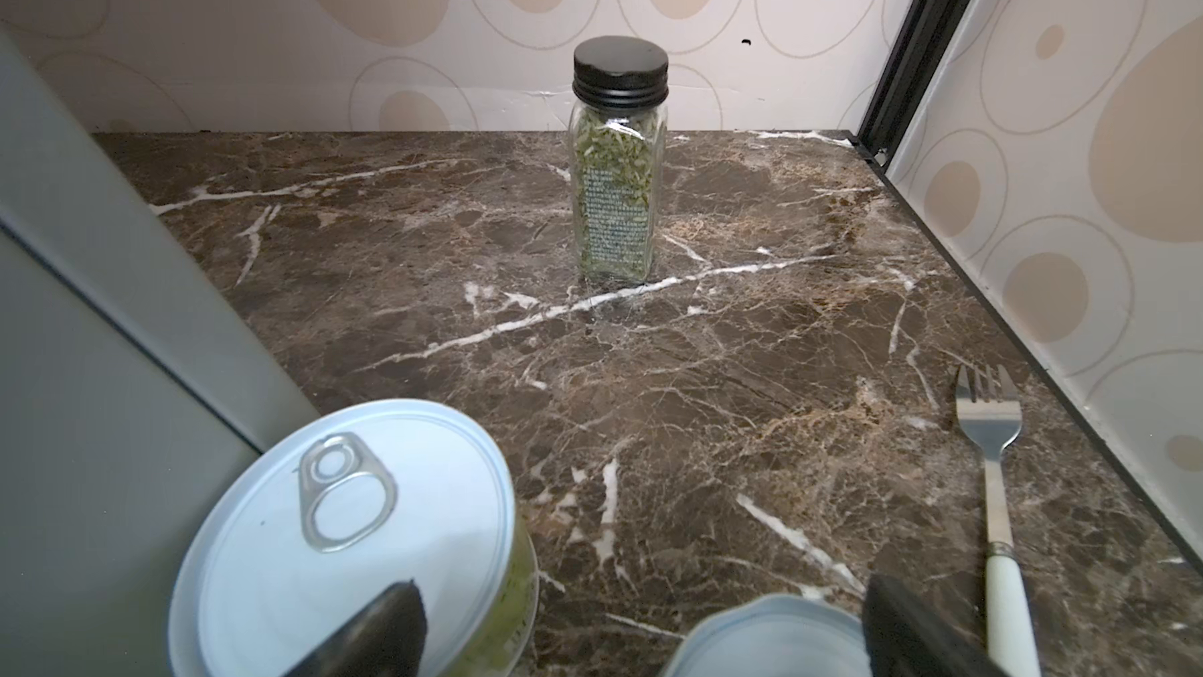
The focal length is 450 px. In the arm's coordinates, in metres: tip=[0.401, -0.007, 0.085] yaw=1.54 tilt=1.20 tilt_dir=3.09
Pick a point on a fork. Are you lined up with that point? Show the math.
Fork: at (988, 409)
Where the gripper would land if lowered straight down: (627, 666)
Offset right in the picture ≈ 0.165 m
Offset up in the picture ≈ 0.091 m
Picture right, in the arm's axes = (cos(yaw), sin(yaw)) = (cos(1.54), sin(1.54)) = (0.031, 1.000)
Picture up, in the arm's axes = (-sin(yaw), cos(yaw)) = (-1.000, 0.031)
Move = offset right * picture right + offset up * picture up = 0.165 * (0.031, 1.000) + 0.091 * (-1.000, 0.031) = (-0.086, 0.168) m
Target = tip + move = (0.401, -0.007) + (-0.086, 0.168) = (0.315, 0.161) m
Distance to move = sqrt((-0.086)^2 + 0.168^2) = 0.189 m
Lined up (within 0.02 m)? 0.189 >= 0.02, so no
